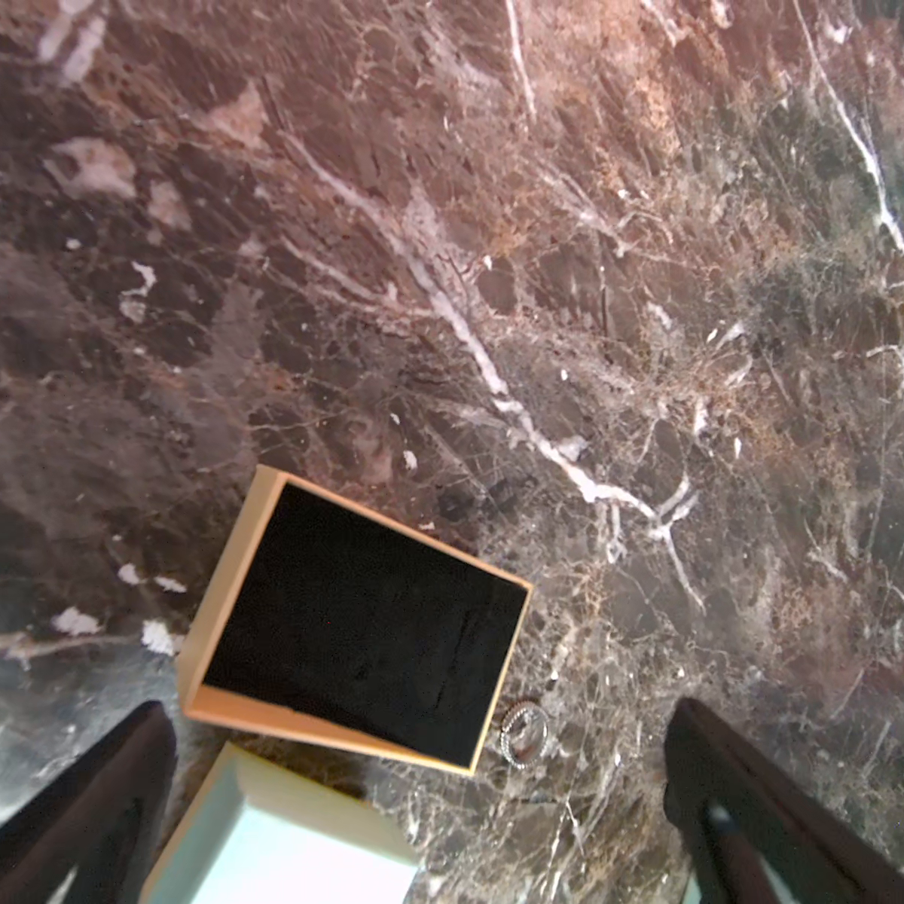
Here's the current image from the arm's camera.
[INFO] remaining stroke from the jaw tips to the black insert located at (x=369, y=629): 2.8 cm
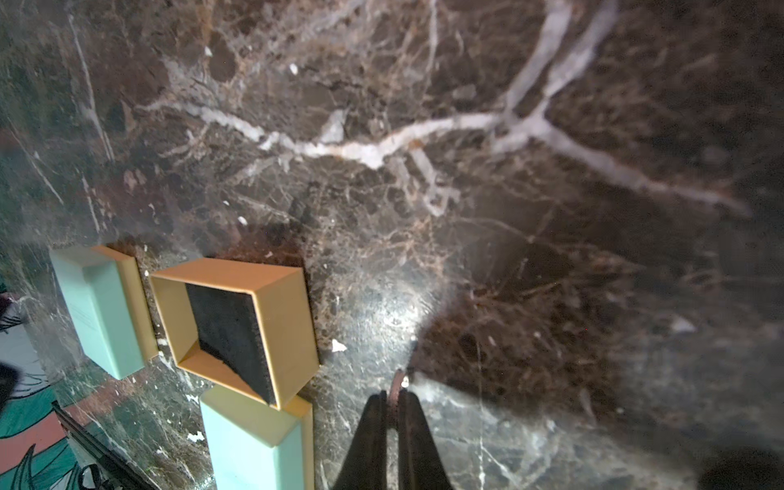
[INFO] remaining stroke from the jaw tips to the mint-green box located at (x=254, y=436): 1.2 cm
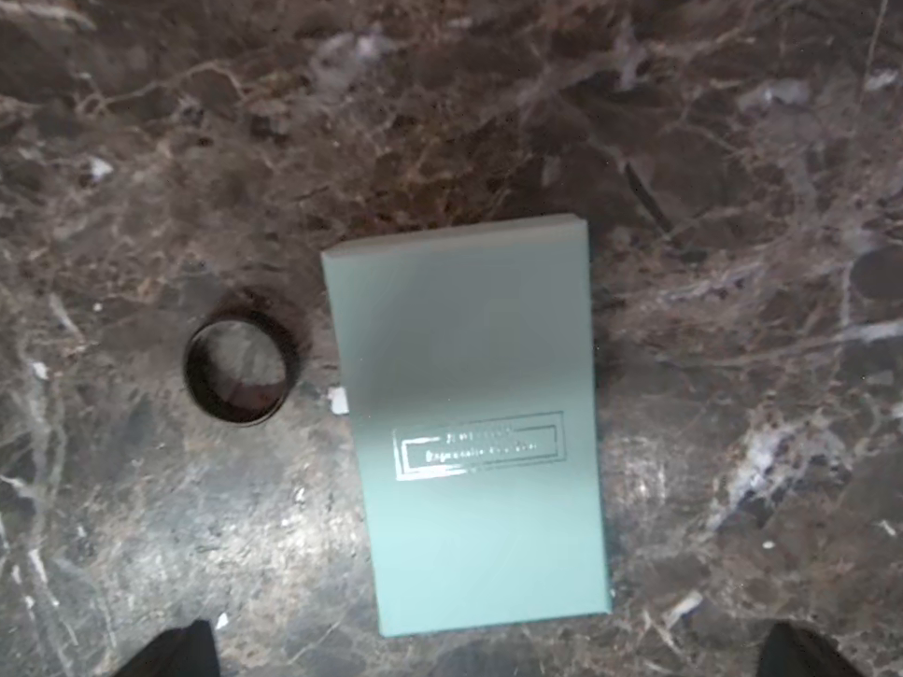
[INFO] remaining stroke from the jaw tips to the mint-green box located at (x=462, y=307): 4.7 cm
